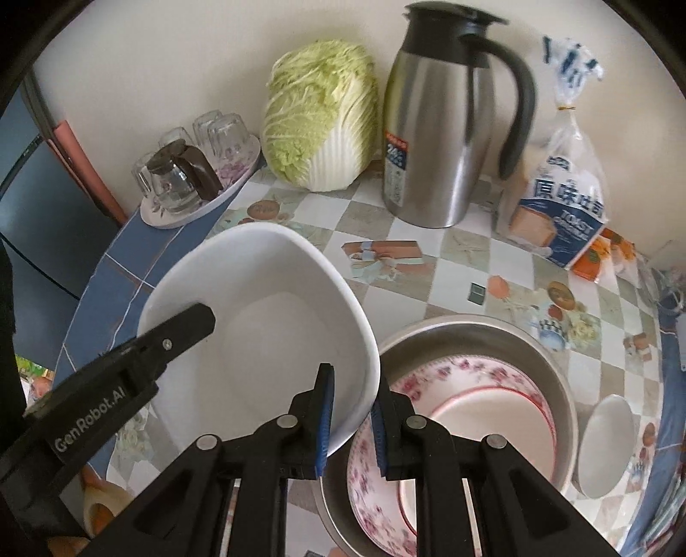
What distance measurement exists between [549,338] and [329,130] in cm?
34.8

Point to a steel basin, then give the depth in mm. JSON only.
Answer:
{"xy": [472, 334], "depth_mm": 203}

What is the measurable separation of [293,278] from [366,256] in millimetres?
189

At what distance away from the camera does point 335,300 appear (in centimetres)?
11.7

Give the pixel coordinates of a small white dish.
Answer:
[607, 446]

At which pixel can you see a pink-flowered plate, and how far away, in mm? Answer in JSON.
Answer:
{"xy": [463, 377], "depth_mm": 199}

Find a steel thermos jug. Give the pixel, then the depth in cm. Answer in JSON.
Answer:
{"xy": [433, 142], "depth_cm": 21.9}

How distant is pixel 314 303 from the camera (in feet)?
0.442

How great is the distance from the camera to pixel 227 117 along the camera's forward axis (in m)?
0.351

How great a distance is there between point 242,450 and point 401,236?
300 mm

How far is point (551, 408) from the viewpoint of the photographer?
0.568 feet

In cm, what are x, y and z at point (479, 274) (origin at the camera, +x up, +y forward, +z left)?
(3.2, 28.7, -15.7)

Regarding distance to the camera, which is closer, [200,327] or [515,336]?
[200,327]

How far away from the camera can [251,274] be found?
0.438 feet

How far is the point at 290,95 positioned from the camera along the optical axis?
20.8 centimetres

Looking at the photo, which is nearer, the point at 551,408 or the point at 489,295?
the point at 551,408

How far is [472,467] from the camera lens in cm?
6.1

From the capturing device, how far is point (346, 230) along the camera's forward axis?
12.91 inches

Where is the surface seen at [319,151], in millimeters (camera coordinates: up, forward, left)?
(173, 268, 33)

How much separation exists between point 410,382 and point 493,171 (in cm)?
37.7

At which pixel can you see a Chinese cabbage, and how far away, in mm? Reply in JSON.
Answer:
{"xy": [317, 116], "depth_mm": 224}

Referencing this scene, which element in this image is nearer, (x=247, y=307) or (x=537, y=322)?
(x=247, y=307)

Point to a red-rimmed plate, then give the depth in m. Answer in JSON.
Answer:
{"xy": [485, 416], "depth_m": 0.188}
